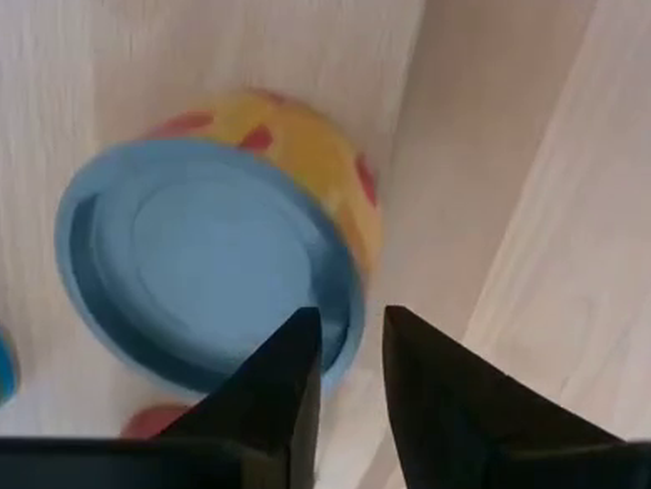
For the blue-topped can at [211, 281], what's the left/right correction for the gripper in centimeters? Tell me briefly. 3cm left.
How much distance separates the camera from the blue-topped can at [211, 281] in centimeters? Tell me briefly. 13cm from the camera.
